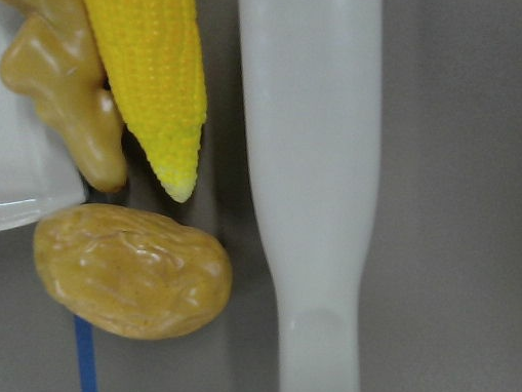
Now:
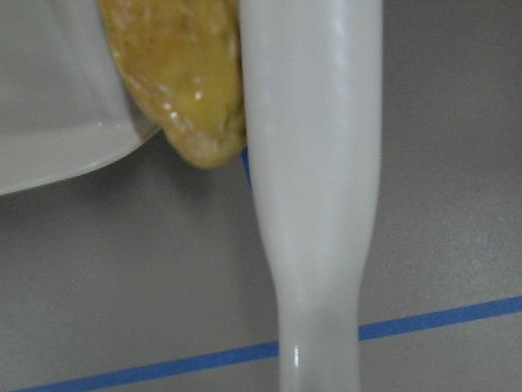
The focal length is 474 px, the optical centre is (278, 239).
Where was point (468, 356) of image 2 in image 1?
out of view
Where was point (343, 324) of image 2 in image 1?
moved
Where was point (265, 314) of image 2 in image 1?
out of view
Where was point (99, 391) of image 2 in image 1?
out of view
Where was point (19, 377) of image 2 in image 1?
out of view
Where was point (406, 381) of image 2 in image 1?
out of view
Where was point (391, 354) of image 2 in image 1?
out of view
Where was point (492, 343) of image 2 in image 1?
out of view
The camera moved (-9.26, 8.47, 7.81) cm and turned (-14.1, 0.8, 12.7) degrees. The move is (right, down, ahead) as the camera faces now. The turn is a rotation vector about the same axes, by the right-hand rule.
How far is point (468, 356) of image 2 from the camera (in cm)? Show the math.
In image 1: out of view, so can't triangulate
Estimated depth: about 26.8 cm
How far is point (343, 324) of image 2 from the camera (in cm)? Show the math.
In image 1: it moved, so can't triangulate
Estimated depth: about 12.4 cm
